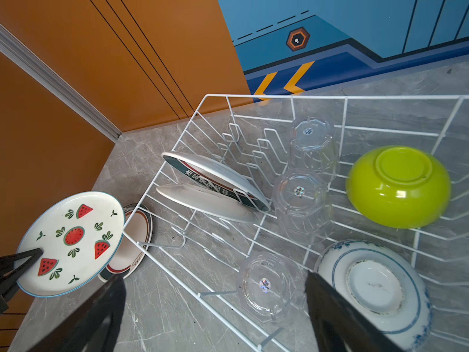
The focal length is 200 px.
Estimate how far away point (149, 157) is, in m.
0.650
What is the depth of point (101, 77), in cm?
63.0
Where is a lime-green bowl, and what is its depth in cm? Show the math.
Location: (398, 180)
Edge pixels: (386, 225), (411, 148)
Apparent size = sqrt((411 - 386)**2 + (225 - 148)**2) = 81 px
Real size ~ 9.6 cm
Distance from the camera = focal length * real size / apparent size = 200 * 9.6 / 81 = 23.7 cm
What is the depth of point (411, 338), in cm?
18.9
